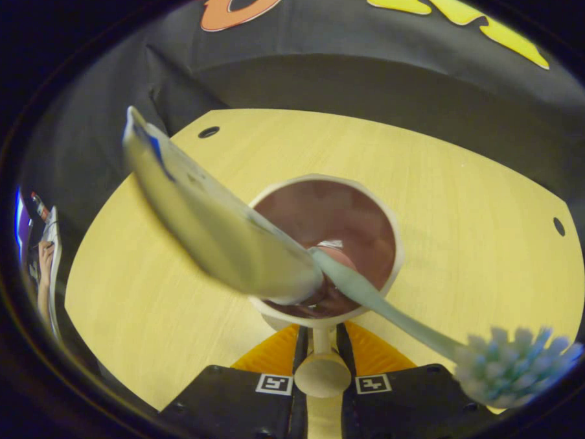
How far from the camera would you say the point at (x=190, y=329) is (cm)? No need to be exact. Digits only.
19
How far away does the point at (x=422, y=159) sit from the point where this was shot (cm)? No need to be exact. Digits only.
30
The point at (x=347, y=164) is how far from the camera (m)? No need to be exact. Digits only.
0.31
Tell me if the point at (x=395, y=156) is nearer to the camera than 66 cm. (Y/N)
Y
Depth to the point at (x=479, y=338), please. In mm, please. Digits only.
119
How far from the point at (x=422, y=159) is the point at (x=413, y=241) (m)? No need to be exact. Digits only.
0.20
